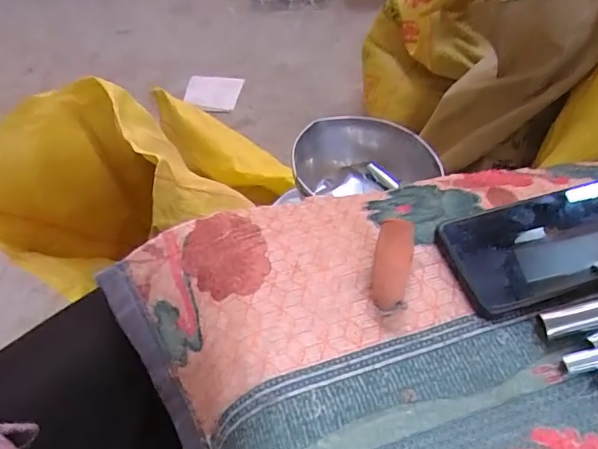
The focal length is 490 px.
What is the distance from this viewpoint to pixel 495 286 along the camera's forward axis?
310 millimetres

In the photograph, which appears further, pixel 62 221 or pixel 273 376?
pixel 62 221

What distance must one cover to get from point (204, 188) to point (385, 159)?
9.05 inches

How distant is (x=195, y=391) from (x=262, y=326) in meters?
0.07

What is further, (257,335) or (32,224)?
(32,224)

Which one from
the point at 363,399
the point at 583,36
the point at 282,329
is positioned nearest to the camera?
the point at 363,399

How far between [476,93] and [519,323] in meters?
0.59

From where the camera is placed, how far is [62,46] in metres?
1.12

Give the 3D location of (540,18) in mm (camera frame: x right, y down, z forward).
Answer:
(342, -291, 699)

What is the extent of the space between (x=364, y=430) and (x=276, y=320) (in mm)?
84

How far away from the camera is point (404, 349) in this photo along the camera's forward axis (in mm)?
291

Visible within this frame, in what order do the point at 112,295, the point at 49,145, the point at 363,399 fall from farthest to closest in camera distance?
the point at 49,145, the point at 112,295, the point at 363,399

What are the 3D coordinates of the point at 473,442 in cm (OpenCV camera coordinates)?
(9.6, 12.0, 25.8)

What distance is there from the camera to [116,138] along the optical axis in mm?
667

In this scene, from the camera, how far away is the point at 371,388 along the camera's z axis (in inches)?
10.85

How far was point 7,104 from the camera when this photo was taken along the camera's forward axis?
46.70 inches

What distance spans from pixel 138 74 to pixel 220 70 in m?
0.20

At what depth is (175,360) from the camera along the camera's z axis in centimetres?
33.1

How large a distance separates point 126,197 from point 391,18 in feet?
2.34

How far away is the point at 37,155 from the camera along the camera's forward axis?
0.61 m

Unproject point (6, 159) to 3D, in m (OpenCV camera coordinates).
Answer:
(-0.350, -0.076, 0.601)

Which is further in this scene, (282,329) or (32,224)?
(32,224)

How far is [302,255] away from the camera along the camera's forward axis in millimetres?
338
